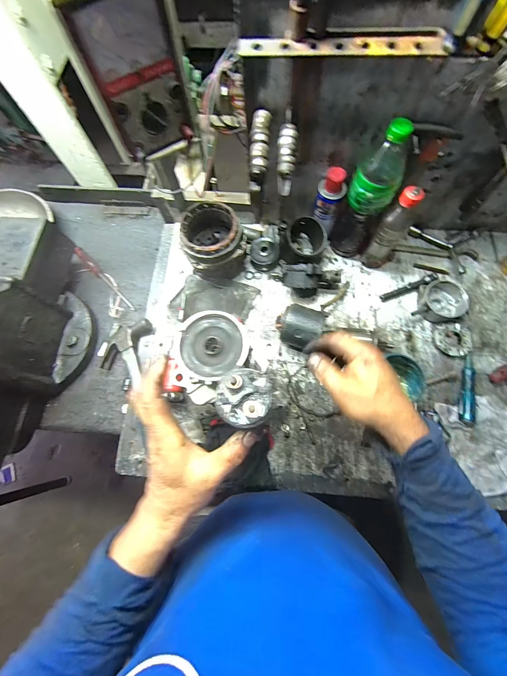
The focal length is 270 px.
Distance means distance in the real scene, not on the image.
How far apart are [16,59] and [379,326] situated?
36.54 inches

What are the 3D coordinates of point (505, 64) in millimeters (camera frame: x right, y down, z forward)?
(282, -306, 298)

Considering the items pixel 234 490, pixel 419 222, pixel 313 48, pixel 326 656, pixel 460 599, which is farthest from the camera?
pixel 419 222

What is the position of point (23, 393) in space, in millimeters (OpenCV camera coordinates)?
(-434, 105, 504)

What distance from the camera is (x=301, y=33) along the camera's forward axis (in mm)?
314

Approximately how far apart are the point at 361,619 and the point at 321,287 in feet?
1.717

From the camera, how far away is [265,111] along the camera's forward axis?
0.405 meters

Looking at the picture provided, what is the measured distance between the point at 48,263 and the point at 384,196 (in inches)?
26.43

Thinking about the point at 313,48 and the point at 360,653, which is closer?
the point at 360,653

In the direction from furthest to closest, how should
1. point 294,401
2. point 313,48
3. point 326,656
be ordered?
point 294,401 → point 313,48 → point 326,656

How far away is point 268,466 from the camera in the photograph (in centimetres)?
50.0

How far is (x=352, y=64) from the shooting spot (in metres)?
0.353

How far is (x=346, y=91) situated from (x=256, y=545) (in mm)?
595

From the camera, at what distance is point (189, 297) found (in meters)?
0.594

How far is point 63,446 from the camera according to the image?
4.489 feet

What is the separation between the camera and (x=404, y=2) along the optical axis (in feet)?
0.977

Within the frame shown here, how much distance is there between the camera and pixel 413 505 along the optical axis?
295mm

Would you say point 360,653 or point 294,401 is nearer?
point 360,653

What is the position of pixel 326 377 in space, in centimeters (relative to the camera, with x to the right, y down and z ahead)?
(8.7, 4.7, 31.7)

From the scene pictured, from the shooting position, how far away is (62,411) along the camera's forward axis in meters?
0.567

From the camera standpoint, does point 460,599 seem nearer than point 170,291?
Yes

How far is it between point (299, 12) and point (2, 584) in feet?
7.168

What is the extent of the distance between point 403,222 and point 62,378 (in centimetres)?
74.9
